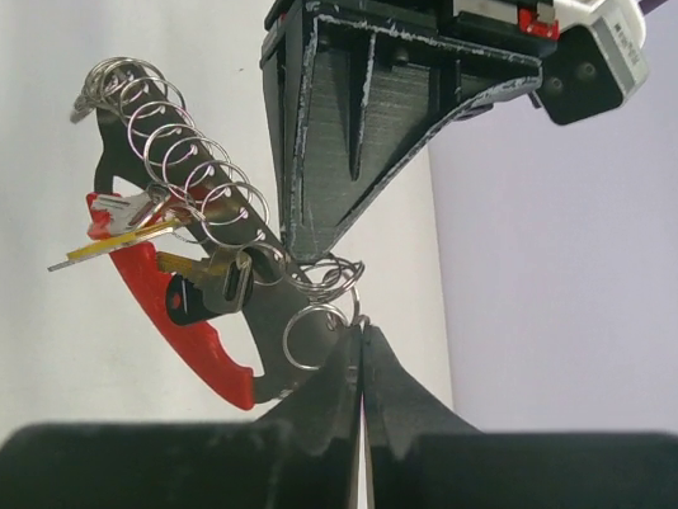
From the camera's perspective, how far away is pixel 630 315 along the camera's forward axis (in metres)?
0.655

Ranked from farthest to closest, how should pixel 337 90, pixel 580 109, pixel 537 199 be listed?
1. pixel 537 199
2. pixel 580 109
3. pixel 337 90

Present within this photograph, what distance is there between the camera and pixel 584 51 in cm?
20.4

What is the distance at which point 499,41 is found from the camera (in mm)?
179

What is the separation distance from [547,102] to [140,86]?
181 mm

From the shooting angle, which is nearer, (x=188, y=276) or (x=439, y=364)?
(x=188, y=276)

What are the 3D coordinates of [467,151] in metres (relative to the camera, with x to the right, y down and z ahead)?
(0.215, -0.170, 0.820)

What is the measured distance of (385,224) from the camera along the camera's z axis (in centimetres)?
70.9

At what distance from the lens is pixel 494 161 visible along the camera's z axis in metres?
0.791

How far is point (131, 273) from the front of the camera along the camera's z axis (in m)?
0.208

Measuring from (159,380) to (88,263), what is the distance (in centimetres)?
10.3

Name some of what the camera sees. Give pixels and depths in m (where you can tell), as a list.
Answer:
- wire coil [168, 140]
- keyring [285, 342]
- keys [117, 245]: 0.190 m

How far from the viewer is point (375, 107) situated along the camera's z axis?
0.179 metres

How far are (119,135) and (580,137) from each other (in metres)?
0.694

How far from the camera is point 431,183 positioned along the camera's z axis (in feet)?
2.805

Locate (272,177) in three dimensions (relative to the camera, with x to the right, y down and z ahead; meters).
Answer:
(-0.070, -0.081, 0.533)

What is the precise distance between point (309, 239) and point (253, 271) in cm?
2.3

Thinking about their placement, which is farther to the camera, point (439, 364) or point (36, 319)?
point (439, 364)
